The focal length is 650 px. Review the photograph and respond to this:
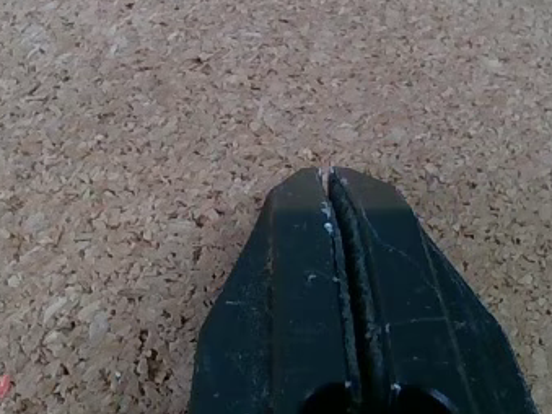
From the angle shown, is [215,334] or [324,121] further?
[324,121]

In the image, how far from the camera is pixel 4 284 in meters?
0.099

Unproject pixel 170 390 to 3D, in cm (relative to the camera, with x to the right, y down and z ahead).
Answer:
(-1.5, 2.5, 9.3)

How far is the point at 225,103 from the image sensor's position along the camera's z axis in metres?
0.121

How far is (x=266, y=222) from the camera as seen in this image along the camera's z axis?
9.1cm

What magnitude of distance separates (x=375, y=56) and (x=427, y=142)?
0.92 inches

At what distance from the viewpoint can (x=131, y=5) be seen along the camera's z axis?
5.26 inches

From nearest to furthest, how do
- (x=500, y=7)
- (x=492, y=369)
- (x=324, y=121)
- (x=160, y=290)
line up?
(x=492, y=369) → (x=160, y=290) → (x=324, y=121) → (x=500, y=7)

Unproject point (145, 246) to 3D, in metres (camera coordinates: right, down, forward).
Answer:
(-0.021, 0.006, 0.104)

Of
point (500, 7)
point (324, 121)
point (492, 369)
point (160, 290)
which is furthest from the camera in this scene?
point (500, 7)

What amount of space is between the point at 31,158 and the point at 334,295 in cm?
6.5

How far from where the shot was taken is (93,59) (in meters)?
0.125

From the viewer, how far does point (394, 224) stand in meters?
0.083

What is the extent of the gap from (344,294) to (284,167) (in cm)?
4.5

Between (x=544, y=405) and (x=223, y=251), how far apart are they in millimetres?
52

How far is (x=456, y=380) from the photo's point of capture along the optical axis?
0.063 m

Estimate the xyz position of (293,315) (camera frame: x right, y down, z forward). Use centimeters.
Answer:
(0.2, 1.1, 7.0)

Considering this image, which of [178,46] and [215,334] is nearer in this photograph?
[215,334]

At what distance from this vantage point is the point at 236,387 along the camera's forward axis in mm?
65

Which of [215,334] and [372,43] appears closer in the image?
[215,334]

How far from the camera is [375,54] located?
0.131m

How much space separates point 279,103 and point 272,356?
0.066 meters

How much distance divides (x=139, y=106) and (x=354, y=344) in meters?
0.070
